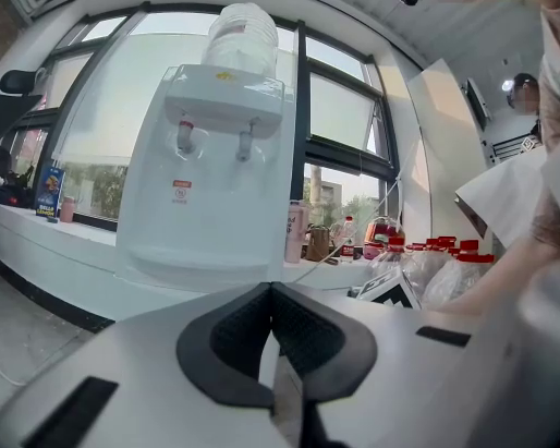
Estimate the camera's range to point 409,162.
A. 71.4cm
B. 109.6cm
B
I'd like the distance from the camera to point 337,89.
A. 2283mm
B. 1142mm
B
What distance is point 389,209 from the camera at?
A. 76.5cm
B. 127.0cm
B
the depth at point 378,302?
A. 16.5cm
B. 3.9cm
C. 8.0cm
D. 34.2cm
A
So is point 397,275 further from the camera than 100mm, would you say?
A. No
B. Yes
B
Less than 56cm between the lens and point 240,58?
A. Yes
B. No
A
